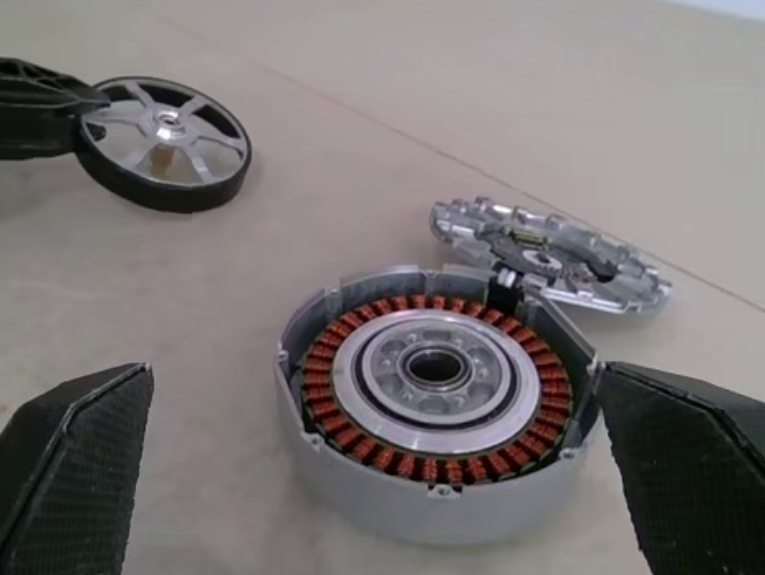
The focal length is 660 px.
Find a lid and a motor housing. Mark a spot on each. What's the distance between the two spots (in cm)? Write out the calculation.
Lid: at (548, 249), depth ≈ 26.0 cm
Motor housing: at (437, 403), depth ≈ 17.9 cm
Difference in the image plane ≈ 7.9 cm
Depth difference = 26.0 − 17.9 = 8.1 cm
Total distance = √(difference in the image plane² + depth difference²) = √(7.9² + 8.1²) = 11.3 cm
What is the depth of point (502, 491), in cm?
15.5
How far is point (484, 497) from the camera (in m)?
0.155
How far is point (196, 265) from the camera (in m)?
0.267
